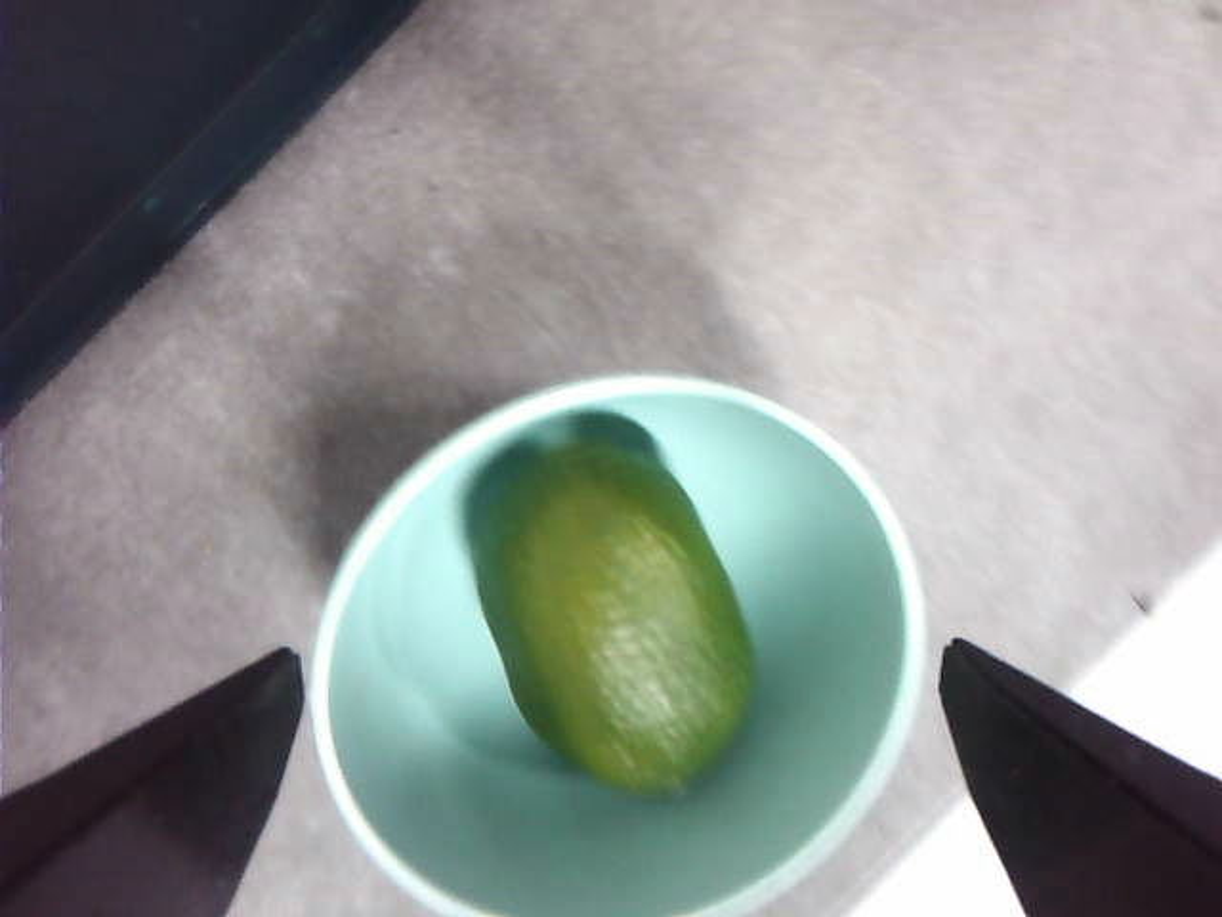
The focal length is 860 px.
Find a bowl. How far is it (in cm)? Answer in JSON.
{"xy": [537, 831], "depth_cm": 19.6}
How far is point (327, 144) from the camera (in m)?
0.188
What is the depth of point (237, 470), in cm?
20.0
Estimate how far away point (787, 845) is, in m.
0.186
